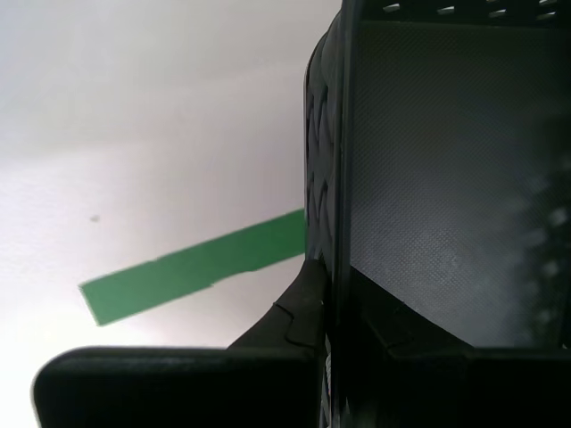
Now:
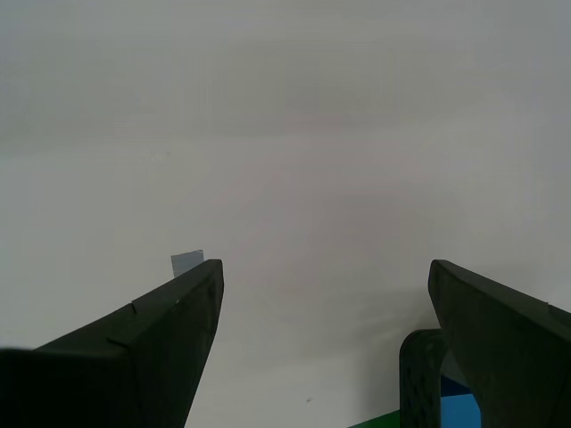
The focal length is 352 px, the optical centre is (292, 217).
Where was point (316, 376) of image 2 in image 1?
[101, 178]
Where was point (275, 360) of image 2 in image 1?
[15, 154]
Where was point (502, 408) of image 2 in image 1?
on the gripper
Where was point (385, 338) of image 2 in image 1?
[221, 112]
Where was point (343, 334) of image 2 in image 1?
[138, 107]
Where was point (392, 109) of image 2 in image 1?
out of view
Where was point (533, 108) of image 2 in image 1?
out of view
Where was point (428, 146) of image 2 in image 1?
out of view
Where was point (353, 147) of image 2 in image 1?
out of view
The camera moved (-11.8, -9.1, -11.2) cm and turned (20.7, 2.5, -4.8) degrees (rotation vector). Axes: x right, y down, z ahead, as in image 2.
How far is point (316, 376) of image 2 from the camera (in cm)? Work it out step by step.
In image 1: (101, 178)
Lens distortion: small
Corrected for the turn = (101, 178) rotated by (-20.7, -2.5, 4.8) degrees = (76, 290)
Shift in x = 76 - 316 = -240 px
Pixels from centre = 76 - 292 = -216 px
Depth = (focal length * move right - pixels from centre * move ahead) / shift = (352 * (-11.8) - (-216) * (-11.2)) / (-240) = (-4153.6 - 2419.2) / (-240) = -6572.8 / (-240) = 27.4 cm
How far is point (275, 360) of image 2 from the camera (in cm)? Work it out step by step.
In image 1: (15, 154)
Lens distortion: small
Corrected for the turn = (15, 154) rotated by (-20.7, -2.5, 4.8) degrees = (-6, 258)
Shift in x = -6 - 275 = -281 px
Pixels from centre = -6 - 292 = -298 px
Depth = (focal length * move right - pixels from centre * move ahead) / shift = (352 * (-11.8) - (-298) * (-11.2)) / (-281) = (-4153.6 - 3337.6) / (-281) = -7491.2 / (-281) = 26.7 cm
